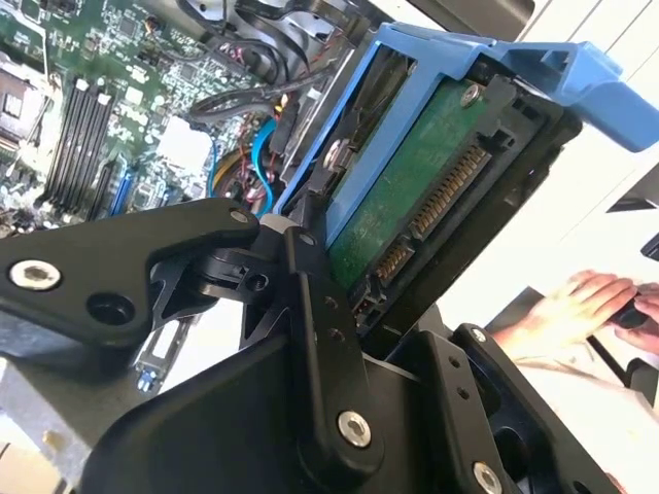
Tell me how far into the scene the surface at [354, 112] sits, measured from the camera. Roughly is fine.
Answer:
17 centimeters
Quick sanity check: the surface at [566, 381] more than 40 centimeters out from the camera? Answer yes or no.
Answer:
yes
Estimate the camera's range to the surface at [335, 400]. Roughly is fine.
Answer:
7 centimeters
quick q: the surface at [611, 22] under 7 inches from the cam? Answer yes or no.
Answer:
no
